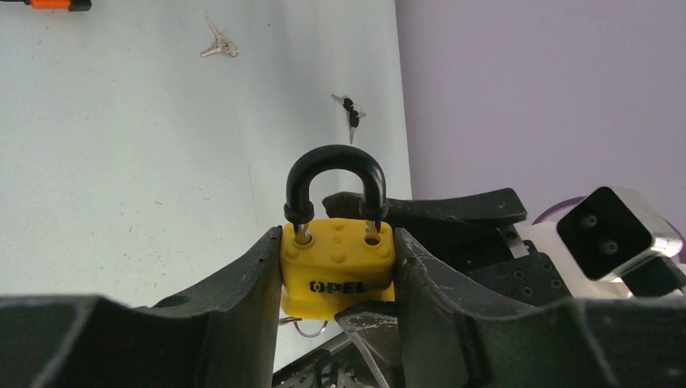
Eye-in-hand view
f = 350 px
How far off is the spot at pixel 426,276 from whoever took this picture? In inches, please. Just the number. -> 3.6
Find the depth of the spot at pixel 425,95. In inches, please. Just the number. -> 32.1
Is the spot at pixel 393,174 or the spot at pixel 205,124 the nearer one? -> spot at pixel 205,124
Camera distance of the spot at pixel 273,284? In inches, please. Just the number. -> 4.3
camera to the spot at pixel 201,120 distance pls
In inches, please. Just the number. -> 15.9
